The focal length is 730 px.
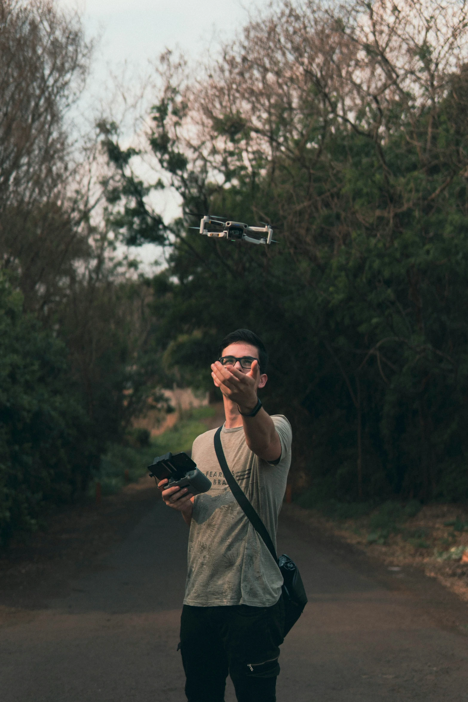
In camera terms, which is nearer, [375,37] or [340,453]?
[375,37]

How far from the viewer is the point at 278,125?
14523 millimetres

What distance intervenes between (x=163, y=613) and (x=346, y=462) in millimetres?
11158

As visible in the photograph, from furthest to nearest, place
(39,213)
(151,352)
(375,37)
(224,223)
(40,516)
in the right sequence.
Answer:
(151,352)
(39,213)
(40,516)
(375,37)
(224,223)

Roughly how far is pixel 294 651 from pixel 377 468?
11.7 m

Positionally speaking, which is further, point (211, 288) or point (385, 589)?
point (211, 288)

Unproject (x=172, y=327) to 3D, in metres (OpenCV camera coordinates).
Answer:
(-1.77, -0.66, 21.02)

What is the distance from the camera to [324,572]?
32.6 ft

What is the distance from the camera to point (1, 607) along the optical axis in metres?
8.06

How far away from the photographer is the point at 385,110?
42.5 ft

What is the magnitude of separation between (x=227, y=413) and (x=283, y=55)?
37.8 ft

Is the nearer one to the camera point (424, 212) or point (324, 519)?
point (424, 212)

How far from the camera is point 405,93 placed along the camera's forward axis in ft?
41.5

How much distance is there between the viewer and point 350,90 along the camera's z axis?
1320cm

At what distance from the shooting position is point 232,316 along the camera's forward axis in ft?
59.4

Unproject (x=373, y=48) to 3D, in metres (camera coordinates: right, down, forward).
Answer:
(2.28, -4.96, 12.03)

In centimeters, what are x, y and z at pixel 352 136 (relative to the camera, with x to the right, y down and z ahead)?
(232, -422, 1442)

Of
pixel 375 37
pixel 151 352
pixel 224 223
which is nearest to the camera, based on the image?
pixel 224 223

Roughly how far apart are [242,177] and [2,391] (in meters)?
8.20

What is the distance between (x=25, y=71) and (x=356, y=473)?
39.9 ft

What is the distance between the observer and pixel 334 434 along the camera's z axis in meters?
19.5

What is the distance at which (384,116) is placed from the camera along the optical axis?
13.1 metres

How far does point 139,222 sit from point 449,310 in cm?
786
